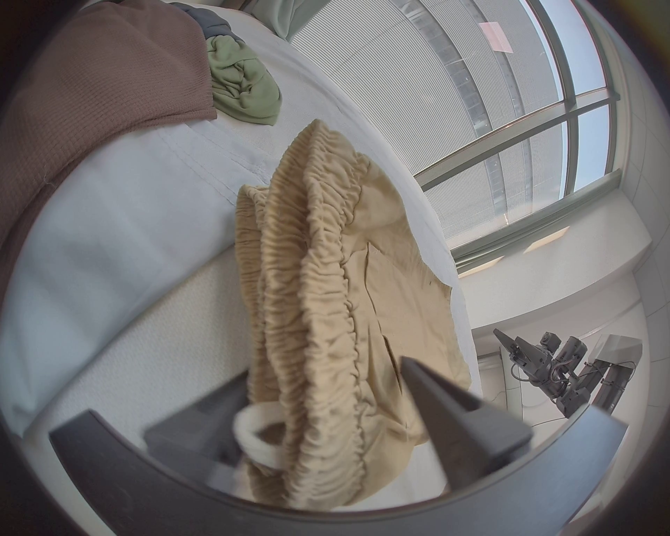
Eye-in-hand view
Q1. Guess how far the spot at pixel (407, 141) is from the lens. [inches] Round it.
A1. The spot at pixel (407, 141) sits about 41 inches away.

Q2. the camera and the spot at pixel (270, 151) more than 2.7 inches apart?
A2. yes

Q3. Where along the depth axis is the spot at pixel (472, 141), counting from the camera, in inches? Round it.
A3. Its depth is about 38 inches.

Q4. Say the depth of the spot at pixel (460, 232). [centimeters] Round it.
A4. Depth: 164 centimeters.

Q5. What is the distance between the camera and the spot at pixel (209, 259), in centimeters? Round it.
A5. It's about 8 centimeters away.

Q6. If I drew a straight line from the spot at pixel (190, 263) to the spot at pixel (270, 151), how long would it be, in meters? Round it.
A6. Looks like 0.13 meters.

